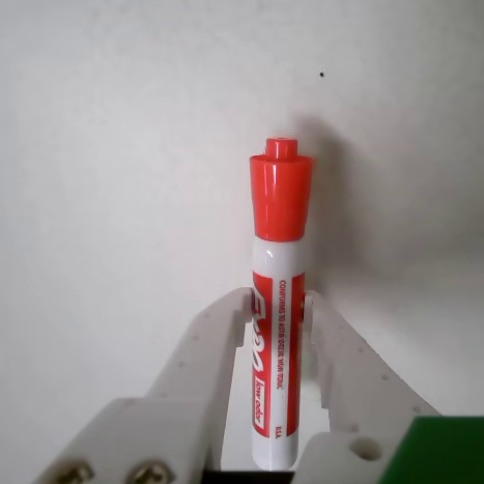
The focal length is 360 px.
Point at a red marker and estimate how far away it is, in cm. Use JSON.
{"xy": [280, 173], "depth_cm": 12.0}
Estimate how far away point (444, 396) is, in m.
0.184
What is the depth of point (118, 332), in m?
0.181
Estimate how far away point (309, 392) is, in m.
0.194
